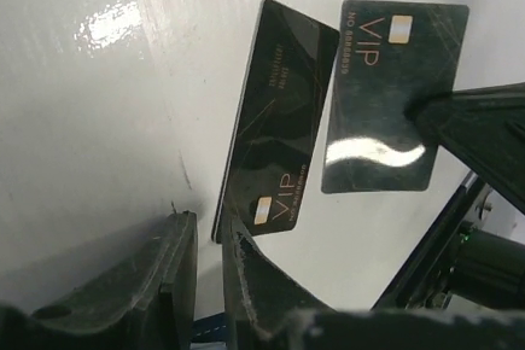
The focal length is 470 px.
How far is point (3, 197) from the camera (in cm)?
10.6
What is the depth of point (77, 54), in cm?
11.0
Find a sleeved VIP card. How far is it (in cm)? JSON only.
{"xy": [400, 48], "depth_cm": 19.7}
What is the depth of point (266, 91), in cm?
16.6
